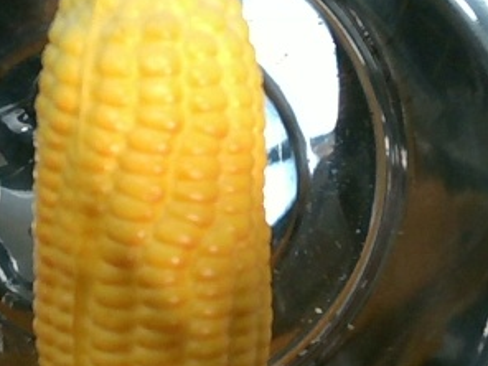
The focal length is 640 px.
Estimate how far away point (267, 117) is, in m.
0.214
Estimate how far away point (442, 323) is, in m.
0.186
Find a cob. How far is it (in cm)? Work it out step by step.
Location: (157, 213)
Endpoints: (35, 173), (264, 173)
Span in the image = 264 − 35 = 229 px
Real span ≈ 4.1 cm
Depth = focal length × real span / span in the image = 640 × 4.1 / 229 = 11.5 cm
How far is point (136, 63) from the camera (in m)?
0.103
